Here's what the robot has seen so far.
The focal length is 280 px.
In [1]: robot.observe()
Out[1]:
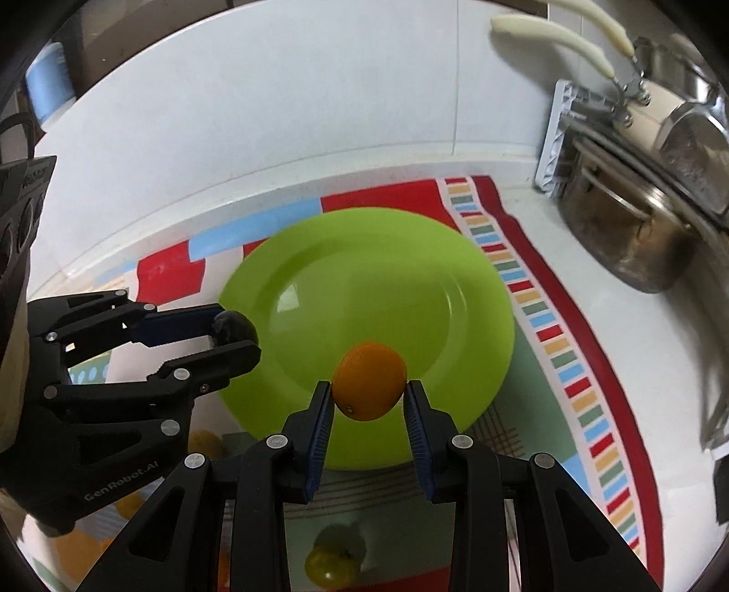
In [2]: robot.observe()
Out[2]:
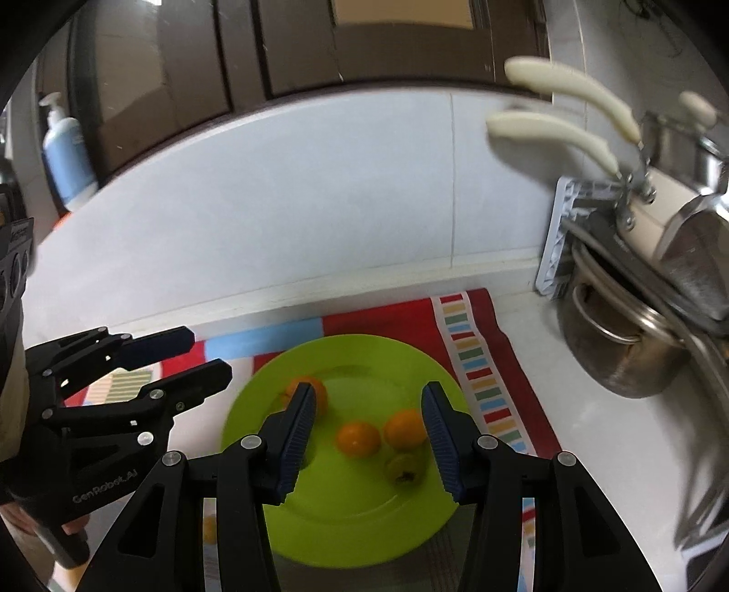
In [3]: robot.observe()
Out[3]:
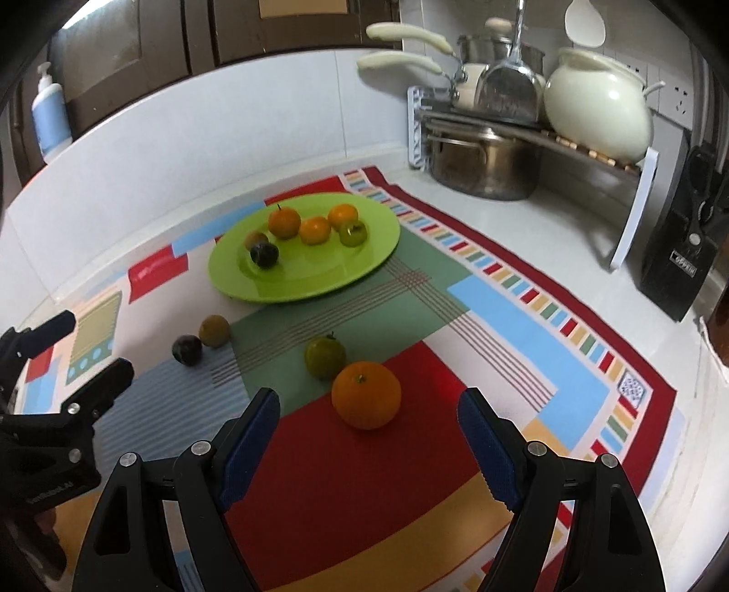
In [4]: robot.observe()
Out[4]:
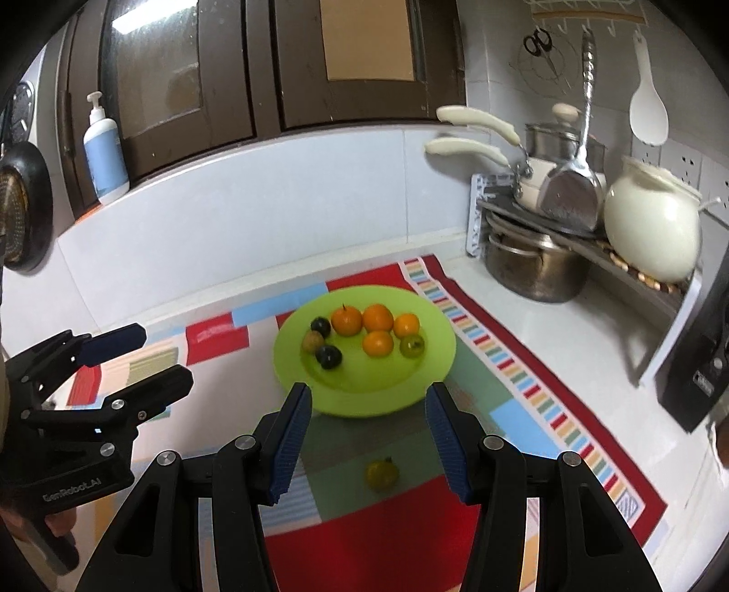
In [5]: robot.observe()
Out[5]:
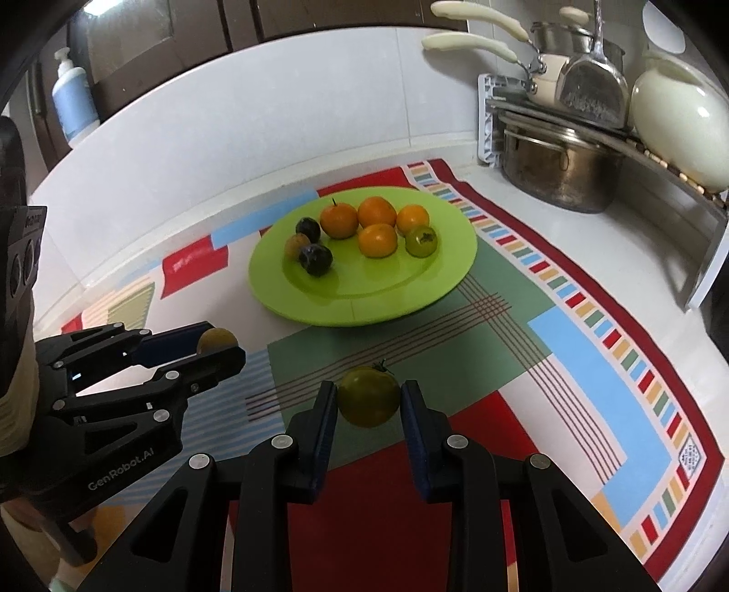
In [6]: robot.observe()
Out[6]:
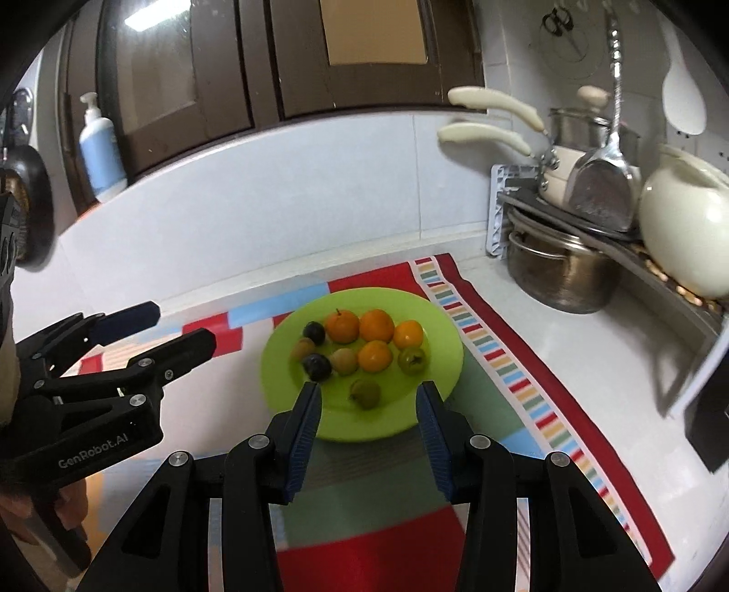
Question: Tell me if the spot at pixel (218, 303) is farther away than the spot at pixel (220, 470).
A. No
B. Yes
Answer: B

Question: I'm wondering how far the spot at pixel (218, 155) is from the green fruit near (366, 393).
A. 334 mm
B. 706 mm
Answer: A

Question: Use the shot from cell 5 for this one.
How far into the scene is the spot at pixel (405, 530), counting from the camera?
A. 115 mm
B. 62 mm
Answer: A

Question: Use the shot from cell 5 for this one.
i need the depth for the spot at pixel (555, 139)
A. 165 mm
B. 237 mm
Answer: B

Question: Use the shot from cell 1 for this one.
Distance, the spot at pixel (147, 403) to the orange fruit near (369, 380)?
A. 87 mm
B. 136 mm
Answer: A

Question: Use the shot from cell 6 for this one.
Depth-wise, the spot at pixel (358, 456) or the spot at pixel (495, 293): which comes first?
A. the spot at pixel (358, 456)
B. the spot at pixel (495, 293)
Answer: A

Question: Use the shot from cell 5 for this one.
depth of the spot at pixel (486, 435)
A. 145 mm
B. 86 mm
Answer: A

